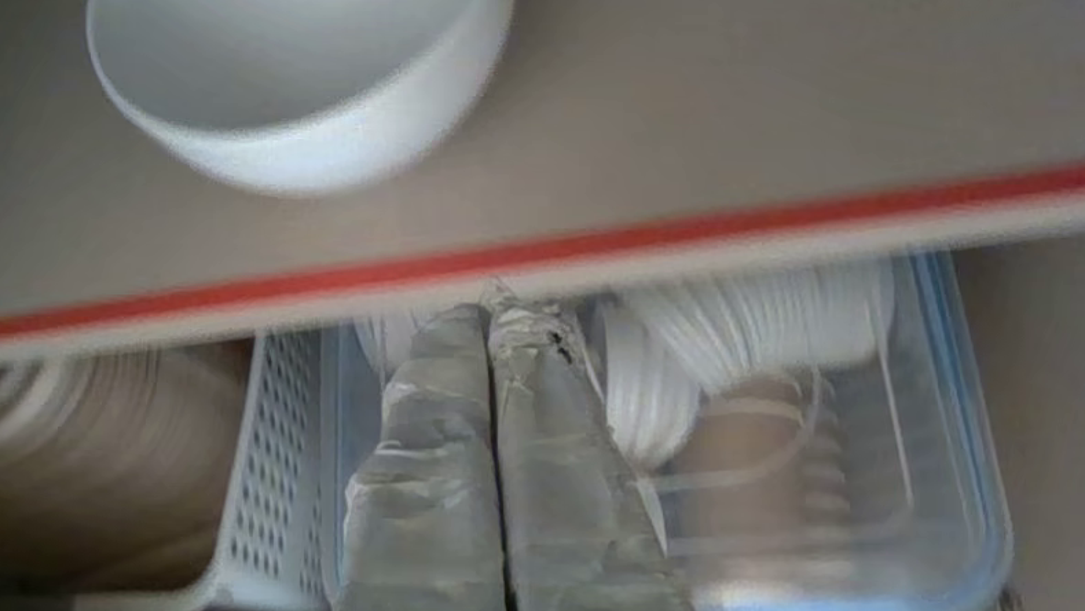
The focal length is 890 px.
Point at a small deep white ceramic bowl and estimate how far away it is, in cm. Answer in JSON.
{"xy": [308, 29], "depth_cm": 28.1}
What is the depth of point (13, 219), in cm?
30.6
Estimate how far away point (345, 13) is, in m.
0.28
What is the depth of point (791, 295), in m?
0.44
